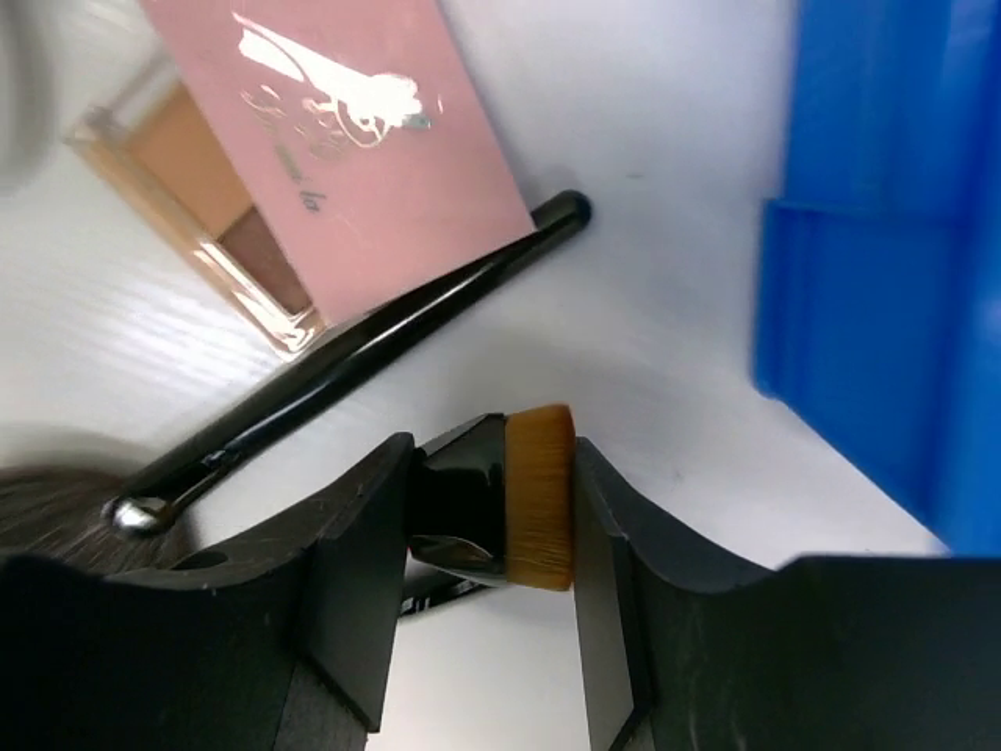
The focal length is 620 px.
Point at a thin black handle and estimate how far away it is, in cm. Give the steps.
Location: (341, 363)
Endpoints: (150, 498), (581, 195)
Apparent size = √((581 − 150)² + (498 − 195)²) = 527 px
True size ≈ 13.6 cm
Depth = focal length × true size ÷ apparent size = 620 × 13.6 ÷ 527 = 16.0 cm
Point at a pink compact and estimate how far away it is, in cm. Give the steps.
Location: (341, 110)
Endpoints: (234, 165), (458, 58)
Apparent size = √((458 − 234)² + (165 − 58)²) = 248 px
True size ≈ 5.1 cm
Depth = focal length × true size ÷ apparent size = 620 × 5.1 ÷ 248 = 12.8 cm
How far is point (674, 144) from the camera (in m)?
0.148
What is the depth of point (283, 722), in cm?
6.8
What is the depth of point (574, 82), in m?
0.142
